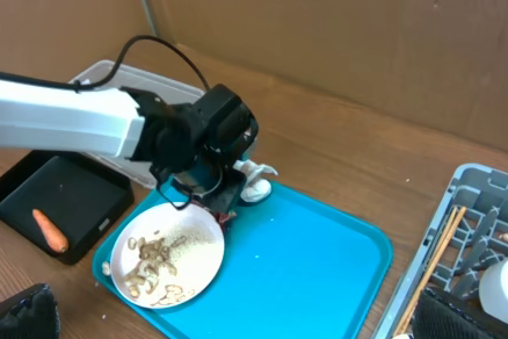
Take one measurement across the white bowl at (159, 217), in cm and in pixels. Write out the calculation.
Physical size ≈ 18.5 cm
Opposite edges: (113, 252), (222, 260)
Size in the image = √((222 - 113)² + (260 - 252)²) = 109 px
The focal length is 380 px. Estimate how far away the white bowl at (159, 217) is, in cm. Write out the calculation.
Depth = focal length · physical size / size in the image = 380 · 18.5 / 109 = 64.5 cm
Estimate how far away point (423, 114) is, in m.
0.72
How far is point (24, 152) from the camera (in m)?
0.85
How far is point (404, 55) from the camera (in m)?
0.66
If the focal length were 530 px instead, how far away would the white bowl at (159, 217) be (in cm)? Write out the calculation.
Depth = focal length · physical size / size in the image = 530 · 18.5 / 109 = 90.0 cm
